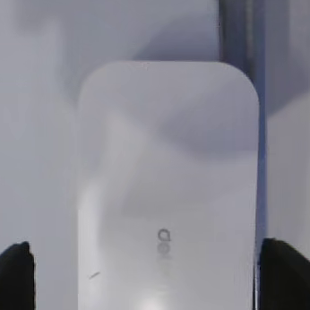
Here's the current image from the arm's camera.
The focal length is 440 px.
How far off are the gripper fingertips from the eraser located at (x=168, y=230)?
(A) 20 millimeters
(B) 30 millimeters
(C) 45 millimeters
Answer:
B
